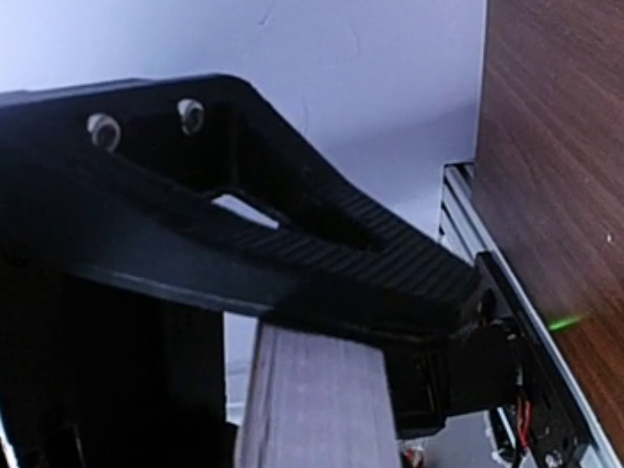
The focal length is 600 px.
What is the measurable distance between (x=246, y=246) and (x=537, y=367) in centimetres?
35.0

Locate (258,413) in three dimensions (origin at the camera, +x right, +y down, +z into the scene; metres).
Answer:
(-0.006, 0.022, 0.071)

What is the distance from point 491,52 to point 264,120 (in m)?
0.365

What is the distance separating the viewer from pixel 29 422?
10.7 cm

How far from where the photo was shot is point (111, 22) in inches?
18.37

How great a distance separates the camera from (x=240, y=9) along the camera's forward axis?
47.0 centimetres

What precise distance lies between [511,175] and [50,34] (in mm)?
396

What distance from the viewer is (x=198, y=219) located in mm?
84

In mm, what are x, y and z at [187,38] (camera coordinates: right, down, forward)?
(-105, -163, 481)

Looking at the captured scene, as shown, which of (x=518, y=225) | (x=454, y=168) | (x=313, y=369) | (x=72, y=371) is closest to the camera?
(x=313, y=369)

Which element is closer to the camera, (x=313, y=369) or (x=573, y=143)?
(x=313, y=369)

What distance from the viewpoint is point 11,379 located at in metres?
0.102

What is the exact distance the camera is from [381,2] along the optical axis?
1.545 ft

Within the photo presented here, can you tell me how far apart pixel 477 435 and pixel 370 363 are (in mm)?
515

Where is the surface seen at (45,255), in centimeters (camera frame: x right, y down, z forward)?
(-4.1, 0.4, 8.6)

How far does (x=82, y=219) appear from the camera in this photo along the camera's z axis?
0.271 feet

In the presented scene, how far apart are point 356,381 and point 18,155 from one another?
5.8 cm

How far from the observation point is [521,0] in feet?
1.188

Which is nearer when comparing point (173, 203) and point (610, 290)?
point (173, 203)

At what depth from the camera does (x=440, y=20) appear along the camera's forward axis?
0.483 metres

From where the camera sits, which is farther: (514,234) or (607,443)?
(514,234)

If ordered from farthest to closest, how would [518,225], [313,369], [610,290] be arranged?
[518,225] → [610,290] → [313,369]

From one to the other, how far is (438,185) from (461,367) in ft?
0.788
